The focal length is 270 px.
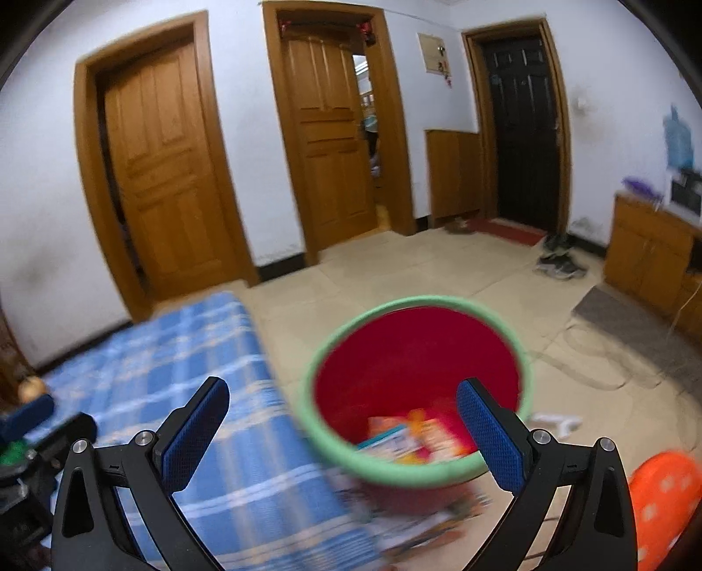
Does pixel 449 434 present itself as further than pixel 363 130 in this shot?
No

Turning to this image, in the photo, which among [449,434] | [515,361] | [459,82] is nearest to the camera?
[515,361]

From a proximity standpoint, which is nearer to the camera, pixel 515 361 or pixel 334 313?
pixel 515 361

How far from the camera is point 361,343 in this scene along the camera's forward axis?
35.1 cm

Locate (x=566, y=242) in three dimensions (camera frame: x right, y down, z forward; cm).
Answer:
(176.6, -46.0, 159.2)

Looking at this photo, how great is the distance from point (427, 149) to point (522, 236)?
3.580ft

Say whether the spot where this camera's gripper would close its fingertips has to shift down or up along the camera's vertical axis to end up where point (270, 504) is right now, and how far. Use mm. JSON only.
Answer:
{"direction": "down", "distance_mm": 108}

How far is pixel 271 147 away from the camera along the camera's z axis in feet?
4.787

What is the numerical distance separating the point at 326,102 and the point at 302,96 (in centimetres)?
22.3

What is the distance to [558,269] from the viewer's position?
1.277 m

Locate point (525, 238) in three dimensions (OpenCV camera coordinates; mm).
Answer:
(1518, -512, 1865)

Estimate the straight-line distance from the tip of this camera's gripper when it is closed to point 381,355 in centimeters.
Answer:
24.8

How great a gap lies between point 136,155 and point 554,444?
7.374 ft

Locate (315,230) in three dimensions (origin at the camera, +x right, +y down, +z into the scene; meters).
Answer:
(-0.207, -0.497, 1.897)

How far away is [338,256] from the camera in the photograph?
2.003m

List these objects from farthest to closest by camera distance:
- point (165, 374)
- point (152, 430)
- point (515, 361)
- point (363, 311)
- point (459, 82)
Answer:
point (459, 82)
point (363, 311)
point (165, 374)
point (515, 361)
point (152, 430)

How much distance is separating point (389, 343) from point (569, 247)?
216.0 cm

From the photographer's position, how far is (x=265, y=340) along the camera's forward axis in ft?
4.139

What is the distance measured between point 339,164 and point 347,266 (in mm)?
900

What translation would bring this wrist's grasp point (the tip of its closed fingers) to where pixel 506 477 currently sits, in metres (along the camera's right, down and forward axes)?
(0.048, 0.017, -0.071)

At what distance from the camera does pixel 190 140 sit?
4.506 feet

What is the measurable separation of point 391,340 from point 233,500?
277 mm

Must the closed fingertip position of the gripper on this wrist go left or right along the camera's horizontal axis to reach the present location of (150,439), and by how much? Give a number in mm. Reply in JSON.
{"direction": "left", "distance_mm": 62}

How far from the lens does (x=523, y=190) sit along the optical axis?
2.035 m

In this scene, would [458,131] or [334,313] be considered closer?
[334,313]

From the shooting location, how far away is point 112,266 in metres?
1.276

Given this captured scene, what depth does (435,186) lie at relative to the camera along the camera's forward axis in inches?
83.51
